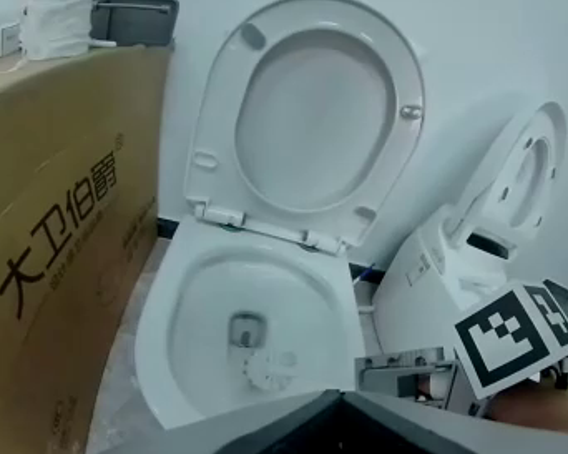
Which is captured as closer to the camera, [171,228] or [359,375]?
[359,375]

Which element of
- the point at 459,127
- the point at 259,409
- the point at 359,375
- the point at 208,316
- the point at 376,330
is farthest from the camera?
the point at 376,330

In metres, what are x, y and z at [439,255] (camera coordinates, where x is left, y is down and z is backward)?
(-0.453, 0.072, -0.642)

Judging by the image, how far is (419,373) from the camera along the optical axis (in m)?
0.17

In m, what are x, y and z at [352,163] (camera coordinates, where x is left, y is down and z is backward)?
(-0.117, -0.113, -0.429)

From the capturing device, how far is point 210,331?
0.47m

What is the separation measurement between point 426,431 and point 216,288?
0.49m

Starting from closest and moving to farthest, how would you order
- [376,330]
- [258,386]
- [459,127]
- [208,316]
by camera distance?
[258,386]
[208,316]
[459,127]
[376,330]

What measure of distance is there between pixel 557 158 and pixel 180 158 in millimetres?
1221

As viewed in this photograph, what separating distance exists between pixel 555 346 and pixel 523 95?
0.90 metres

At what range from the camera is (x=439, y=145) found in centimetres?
69.0

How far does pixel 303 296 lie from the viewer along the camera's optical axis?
526mm

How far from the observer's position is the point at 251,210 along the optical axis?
0.48m

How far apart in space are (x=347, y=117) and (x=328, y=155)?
0.234 ft

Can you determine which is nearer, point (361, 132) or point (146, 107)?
point (361, 132)

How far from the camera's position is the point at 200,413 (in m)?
0.25

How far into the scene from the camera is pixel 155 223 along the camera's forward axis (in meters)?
0.86

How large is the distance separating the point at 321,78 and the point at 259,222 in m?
0.27

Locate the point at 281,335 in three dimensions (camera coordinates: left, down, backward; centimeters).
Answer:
(1.1, 23.9, -52.7)

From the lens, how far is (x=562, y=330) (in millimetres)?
94

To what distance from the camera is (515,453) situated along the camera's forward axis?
1.23 inches

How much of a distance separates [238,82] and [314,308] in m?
0.43

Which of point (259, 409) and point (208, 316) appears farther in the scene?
point (208, 316)
